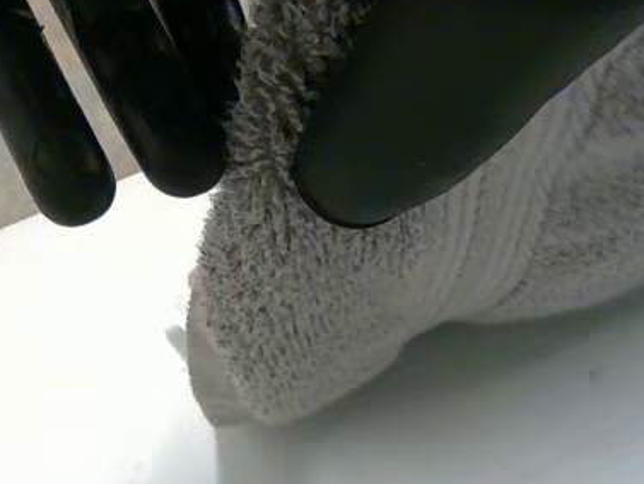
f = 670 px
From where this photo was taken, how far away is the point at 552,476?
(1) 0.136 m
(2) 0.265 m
(2) 0.265 m

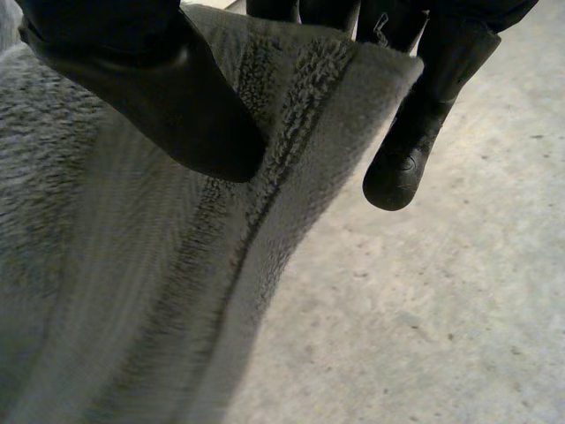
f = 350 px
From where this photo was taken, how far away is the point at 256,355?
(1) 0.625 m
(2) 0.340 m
(1) 0.625 m

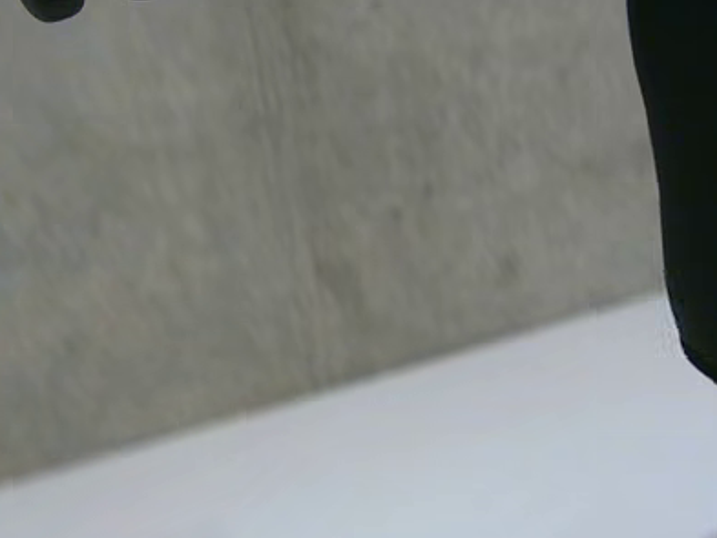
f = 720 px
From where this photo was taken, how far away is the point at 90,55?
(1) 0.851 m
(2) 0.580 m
(2) 0.580 m

